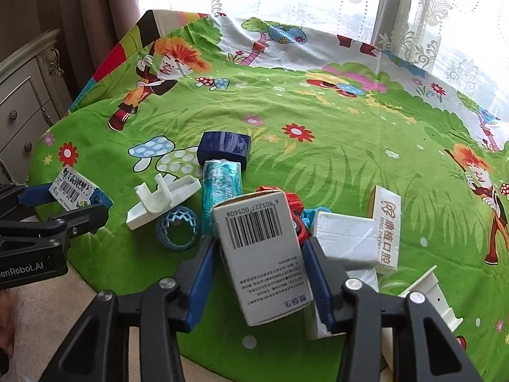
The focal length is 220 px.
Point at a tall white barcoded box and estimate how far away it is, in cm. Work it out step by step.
Position in the image: (253, 225)
Edges: (225, 266), (299, 246)
Span in pixels = √((299 - 225)² + (266 - 246)²) = 77 px
Actual span ≈ 3.9 cm
Distance = focal length × actual span / span in pixels = 220 × 3.9 / 77 = 11.1 cm
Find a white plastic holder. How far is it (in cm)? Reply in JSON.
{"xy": [153, 205], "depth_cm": 14.6}
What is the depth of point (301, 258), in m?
0.111
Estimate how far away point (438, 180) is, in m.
0.225
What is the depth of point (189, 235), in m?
0.158
